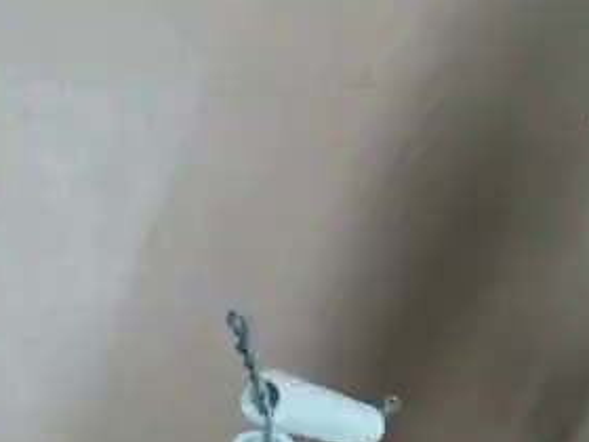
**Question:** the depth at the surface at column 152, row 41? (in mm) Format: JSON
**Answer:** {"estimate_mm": 405}

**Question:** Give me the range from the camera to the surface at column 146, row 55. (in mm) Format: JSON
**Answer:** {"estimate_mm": 406}

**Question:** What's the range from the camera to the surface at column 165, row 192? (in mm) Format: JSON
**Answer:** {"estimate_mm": 418}

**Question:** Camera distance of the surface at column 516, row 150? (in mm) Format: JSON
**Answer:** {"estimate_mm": 408}

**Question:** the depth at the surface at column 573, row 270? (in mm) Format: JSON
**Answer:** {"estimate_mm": 418}

